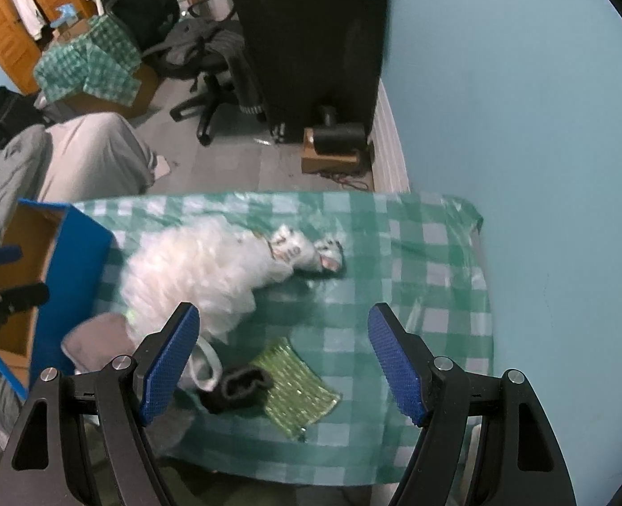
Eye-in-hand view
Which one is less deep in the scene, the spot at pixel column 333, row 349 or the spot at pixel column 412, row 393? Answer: The spot at pixel column 412, row 393 is closer to the camera.
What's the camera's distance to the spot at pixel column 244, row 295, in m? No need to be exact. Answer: 0.25 m from the camera.
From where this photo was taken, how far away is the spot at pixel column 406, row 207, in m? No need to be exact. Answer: Around 0.37 m.
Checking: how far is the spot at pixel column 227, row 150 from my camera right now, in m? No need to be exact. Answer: Around 1.29 m.
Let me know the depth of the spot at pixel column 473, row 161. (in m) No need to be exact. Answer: 0.35 m or so.
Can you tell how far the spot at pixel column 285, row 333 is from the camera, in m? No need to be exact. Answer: Around 0.32 m.
